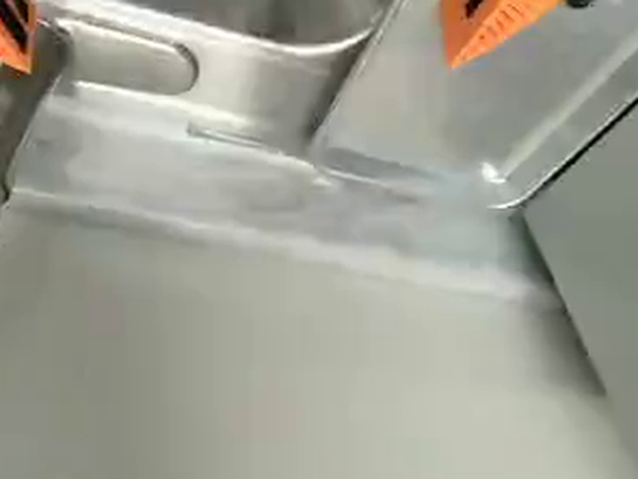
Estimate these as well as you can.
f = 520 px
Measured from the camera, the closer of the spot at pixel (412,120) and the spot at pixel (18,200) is the spot at pixel (18,200).
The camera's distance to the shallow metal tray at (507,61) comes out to 442 mm.
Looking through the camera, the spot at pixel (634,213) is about 446 mm away.
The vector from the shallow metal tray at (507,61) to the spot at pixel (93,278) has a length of 382 mm.
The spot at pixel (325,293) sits 477 mm from the camera.
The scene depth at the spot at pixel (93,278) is 395 mm.
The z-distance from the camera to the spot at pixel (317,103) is 457 mm.
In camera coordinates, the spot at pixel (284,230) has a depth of 470 mm.
